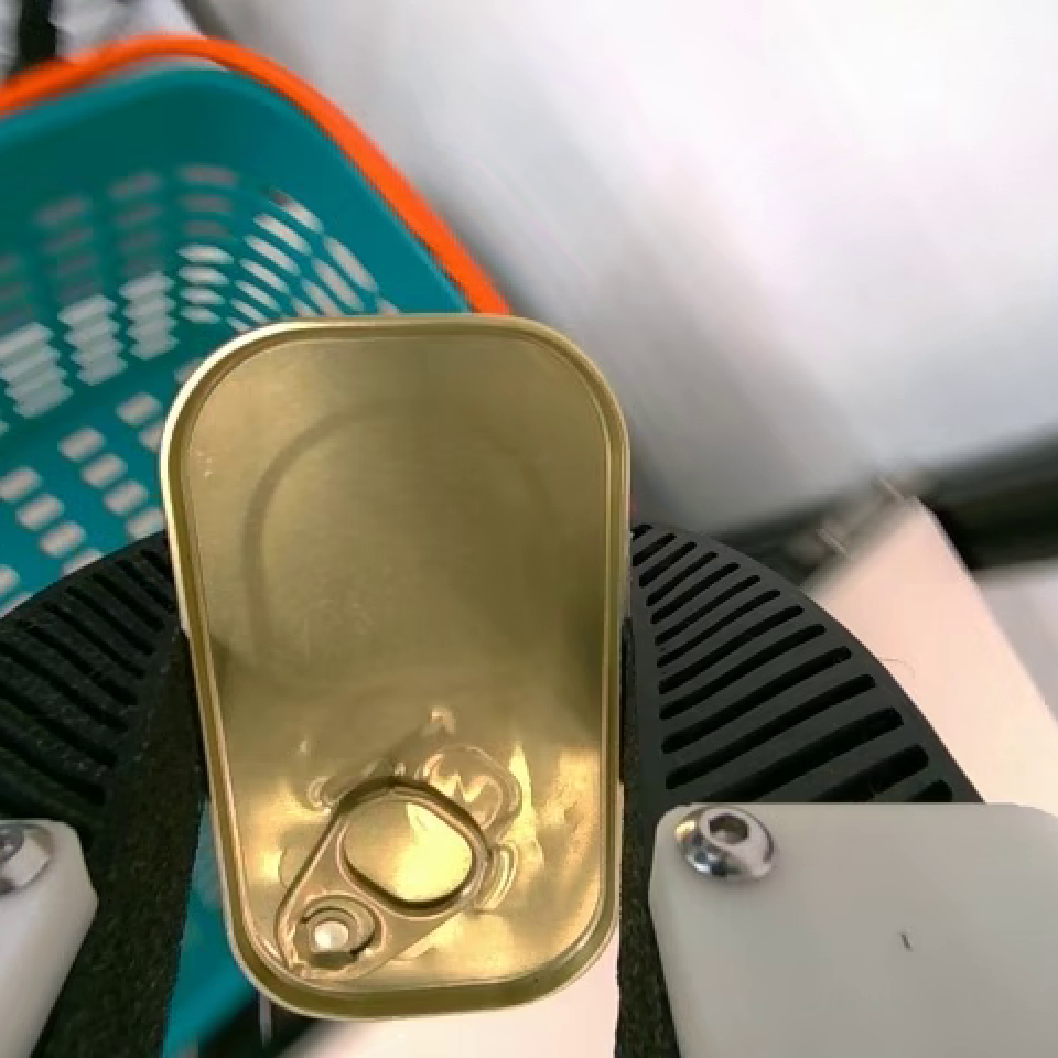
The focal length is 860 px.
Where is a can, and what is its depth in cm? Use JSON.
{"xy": [395, 490], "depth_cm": 10.6}
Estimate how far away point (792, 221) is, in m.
0.39
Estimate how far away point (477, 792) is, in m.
0.11
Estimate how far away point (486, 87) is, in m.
0.49
